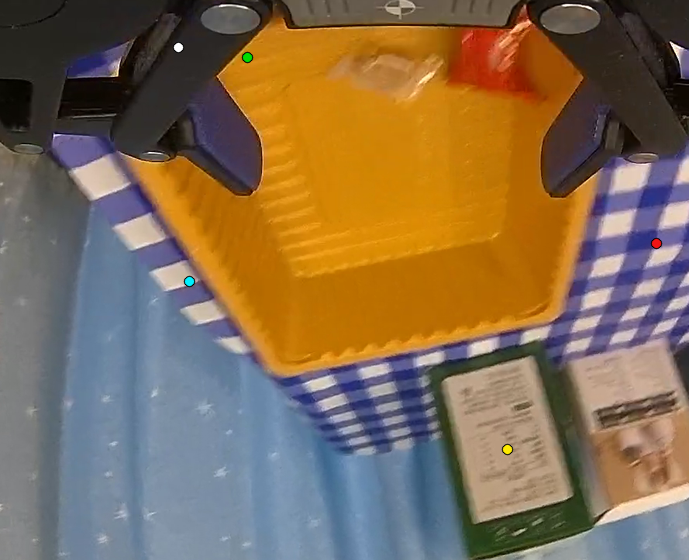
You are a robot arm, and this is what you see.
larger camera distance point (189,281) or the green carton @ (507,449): green carton @ (507,449)
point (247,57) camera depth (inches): 10.6
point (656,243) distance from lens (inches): 17.4
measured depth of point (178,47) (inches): 2.6
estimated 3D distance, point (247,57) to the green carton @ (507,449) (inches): 16.5
